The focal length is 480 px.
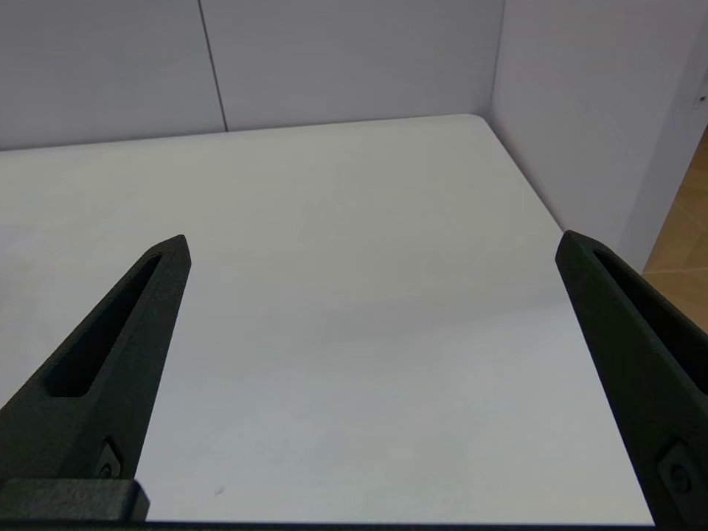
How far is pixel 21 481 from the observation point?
0.058 metres

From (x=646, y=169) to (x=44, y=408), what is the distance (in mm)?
376

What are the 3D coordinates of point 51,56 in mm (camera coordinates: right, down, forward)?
(-396, -274, 600)

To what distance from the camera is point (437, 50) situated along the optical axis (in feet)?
2.079

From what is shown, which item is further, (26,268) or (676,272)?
(676,272)

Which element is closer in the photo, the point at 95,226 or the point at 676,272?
the point at 95,226

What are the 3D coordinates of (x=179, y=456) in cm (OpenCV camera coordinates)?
(-10.9, 11.9, 28.9)

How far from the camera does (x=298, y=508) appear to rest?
0.262 meters

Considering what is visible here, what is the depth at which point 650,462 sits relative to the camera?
3.42 inches

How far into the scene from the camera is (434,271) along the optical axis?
16.61 inches

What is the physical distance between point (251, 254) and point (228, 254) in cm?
2.2

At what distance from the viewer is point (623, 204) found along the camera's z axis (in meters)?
0.370

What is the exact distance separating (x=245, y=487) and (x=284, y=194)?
34.2 cm

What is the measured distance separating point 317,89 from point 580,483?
0.557 m

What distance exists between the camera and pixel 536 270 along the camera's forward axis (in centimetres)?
41.6

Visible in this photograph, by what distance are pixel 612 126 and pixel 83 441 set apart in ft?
1.353

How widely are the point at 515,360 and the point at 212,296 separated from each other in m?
0.248

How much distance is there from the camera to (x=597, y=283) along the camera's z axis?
0.109 meters

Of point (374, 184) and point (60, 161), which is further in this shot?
point (60, 161)

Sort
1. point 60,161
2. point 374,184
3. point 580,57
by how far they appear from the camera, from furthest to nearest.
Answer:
point 60,161, point 374,184, point 580,57

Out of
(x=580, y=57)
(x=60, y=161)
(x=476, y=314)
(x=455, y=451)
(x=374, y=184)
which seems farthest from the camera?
(x=60, y=161)

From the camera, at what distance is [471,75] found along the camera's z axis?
657 millimetres

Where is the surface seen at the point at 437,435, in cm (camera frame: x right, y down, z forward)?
(5.1, 10.5, 29.5)
